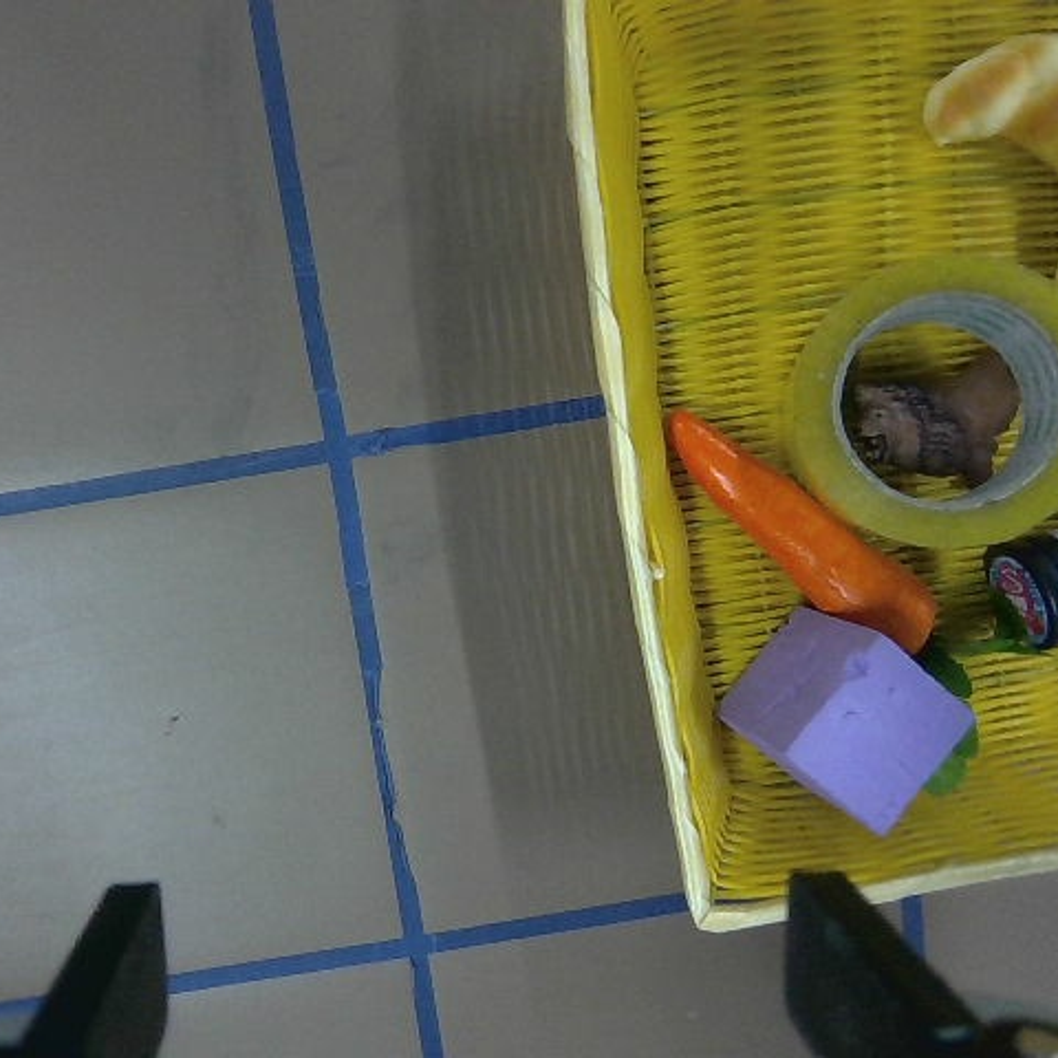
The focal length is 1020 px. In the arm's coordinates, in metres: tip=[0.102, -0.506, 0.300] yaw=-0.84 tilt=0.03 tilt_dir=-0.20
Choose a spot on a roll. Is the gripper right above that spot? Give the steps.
Roll: at (988, 298)
Going straight down, the gripper lands at: (407, 607)
Offset right in the picture: about 0.215 m
Offset up in the picture: about 0.120 m
Picture right, in the arm's axes = (cos(yaw), sin(yaw)) = (cos(-0.84), sin(-0.84)) = (0.667, -0.745)
Picture up, in the arm's axes = (-sin(yaw), cos(yaw)) = (0.745, 0.667)
Move = offset right * picture right + offset up * picture up = 0.215 * (0.667, -0.745) + 0.120 * (0.745, 0.667) = (0.233, -0.080) m
New position = tip + move = (0.102, -0.506) + (0.233, -0.080) = (0.335, -0.586) m
Length of the move = sqrt(0.233^2 + (-0.080)^2) = 0.246 m
Lined up (within 0.02 m)? 0.246 >= 0.02, so no
